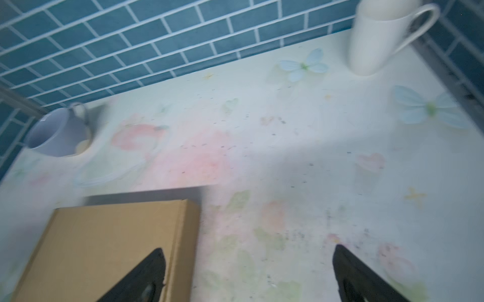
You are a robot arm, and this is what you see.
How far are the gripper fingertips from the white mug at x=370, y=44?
394 millimeters
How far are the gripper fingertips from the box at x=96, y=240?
301 millimeters
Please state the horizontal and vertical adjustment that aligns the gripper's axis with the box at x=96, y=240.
236 millimeters to the left / 143 millimeters down
